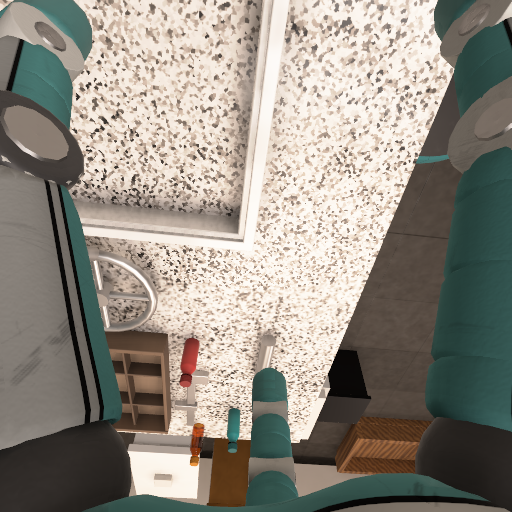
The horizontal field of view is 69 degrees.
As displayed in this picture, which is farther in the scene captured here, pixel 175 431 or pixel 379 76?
pixel 175 431

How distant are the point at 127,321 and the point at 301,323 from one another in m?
0.30

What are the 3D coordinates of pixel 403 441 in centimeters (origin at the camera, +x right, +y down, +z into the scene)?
(99.9, 125.6, 250.4)

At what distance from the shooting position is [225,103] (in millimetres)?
429

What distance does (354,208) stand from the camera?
1.694 feet

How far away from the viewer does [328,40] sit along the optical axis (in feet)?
1.27

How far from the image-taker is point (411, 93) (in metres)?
0.42

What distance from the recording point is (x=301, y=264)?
58.0 cm

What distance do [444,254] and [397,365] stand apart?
2.808 ft

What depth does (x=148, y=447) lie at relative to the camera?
3.929ft

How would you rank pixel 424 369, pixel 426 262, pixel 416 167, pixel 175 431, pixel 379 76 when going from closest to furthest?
pixel 379 76 → pixel 175 431 → pixel 416 167 → pixel 426 262 → pixel 424 369

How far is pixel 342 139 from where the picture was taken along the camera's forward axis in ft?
1.49

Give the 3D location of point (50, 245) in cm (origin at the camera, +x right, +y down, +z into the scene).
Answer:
(-2.8, -0.1, 5.0)

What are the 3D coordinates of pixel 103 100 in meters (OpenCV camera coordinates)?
(-0.176, -0.180, 0.427)

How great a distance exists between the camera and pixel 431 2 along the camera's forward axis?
36.7 centimetres

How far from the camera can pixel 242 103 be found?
429mm

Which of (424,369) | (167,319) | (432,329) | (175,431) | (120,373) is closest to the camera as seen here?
(167,319)

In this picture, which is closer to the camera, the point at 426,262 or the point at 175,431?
the point at 175,431

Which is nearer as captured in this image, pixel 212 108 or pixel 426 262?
pixel 212 108

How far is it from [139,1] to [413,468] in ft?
11.26

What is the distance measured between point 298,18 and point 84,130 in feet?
0.91

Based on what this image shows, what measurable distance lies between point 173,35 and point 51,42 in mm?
364

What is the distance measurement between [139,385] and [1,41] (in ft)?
2.64
